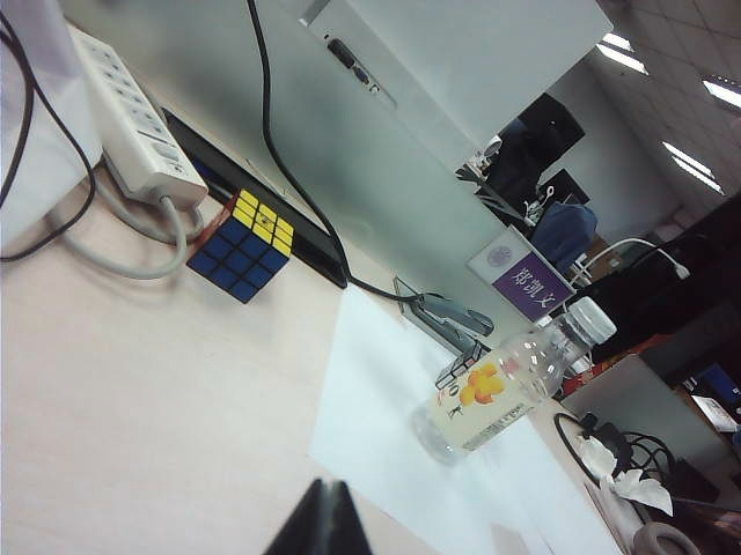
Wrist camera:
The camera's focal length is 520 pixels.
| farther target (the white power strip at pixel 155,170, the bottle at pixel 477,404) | the bottle |
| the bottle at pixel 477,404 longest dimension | 0.207 meters |
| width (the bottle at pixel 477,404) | 0.062 meters |
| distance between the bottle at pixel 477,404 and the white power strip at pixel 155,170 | 0.335 meters |
